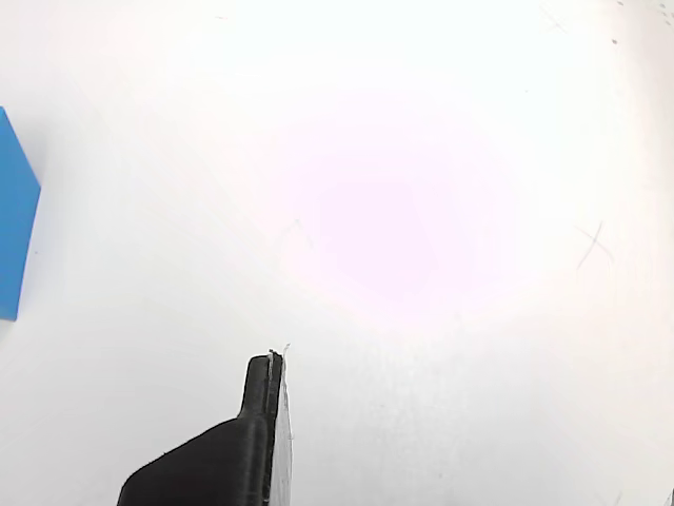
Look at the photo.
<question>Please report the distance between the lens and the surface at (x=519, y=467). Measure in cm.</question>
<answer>Approximately 21.2 centimeters.</answer>
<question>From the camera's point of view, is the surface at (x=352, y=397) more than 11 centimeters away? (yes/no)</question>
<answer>Yes.</answer>
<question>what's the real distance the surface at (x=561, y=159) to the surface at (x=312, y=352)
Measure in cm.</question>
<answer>Approximately 11.7 centimeters.</answer>
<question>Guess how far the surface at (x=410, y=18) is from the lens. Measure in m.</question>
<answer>Approximately 0.275 meters.</answer>
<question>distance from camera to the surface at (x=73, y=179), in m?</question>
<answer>Approximately 0.229 meters.</answer>
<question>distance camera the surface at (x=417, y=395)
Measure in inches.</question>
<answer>Approximately 8.5 inches.</answer>
